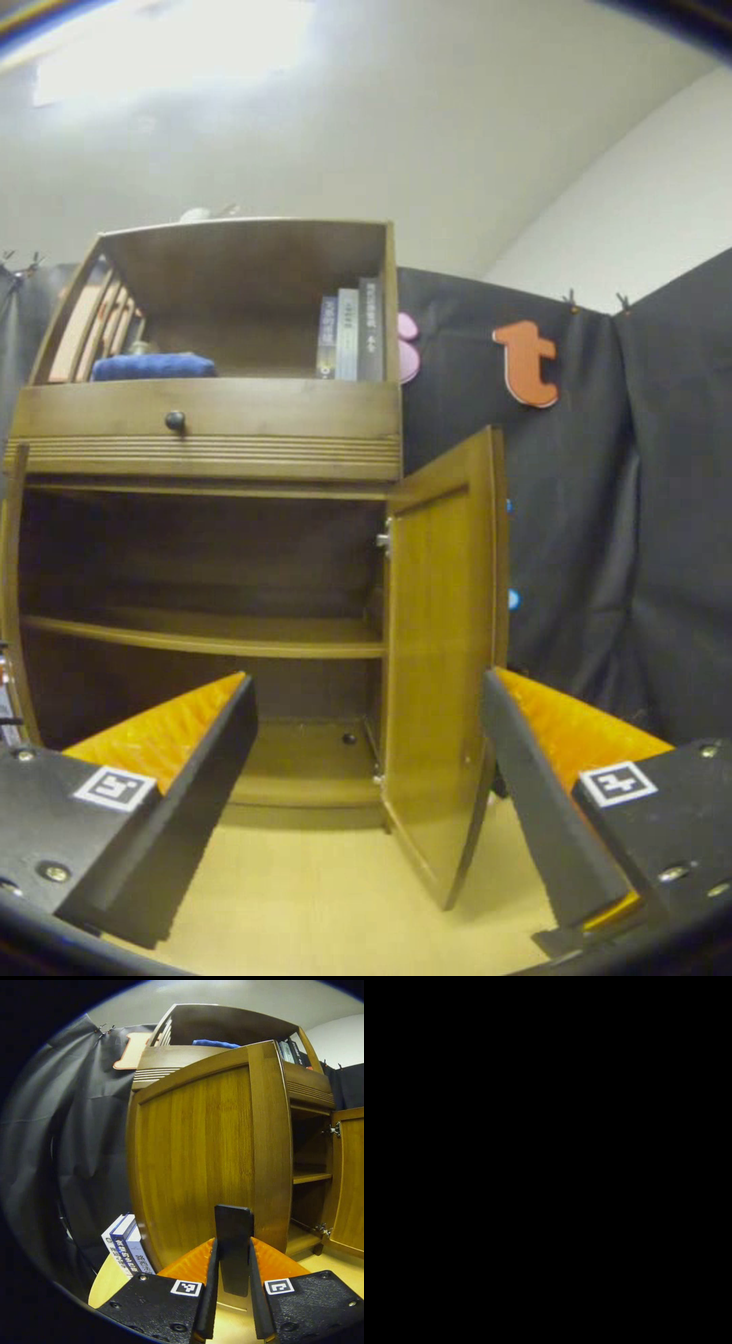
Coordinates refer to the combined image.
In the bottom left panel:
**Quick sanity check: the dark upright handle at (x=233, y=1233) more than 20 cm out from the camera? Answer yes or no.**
No.

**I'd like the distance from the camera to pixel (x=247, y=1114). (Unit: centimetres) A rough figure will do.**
13 cm from the camera.

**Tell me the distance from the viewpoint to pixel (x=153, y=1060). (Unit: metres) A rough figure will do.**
Estimated at 0.29 m.

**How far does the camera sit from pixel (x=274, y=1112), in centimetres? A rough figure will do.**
11 cm, roughly.

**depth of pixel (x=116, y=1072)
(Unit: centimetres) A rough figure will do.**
Approximately 62 cm.

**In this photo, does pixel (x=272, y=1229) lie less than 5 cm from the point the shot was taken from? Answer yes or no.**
No.

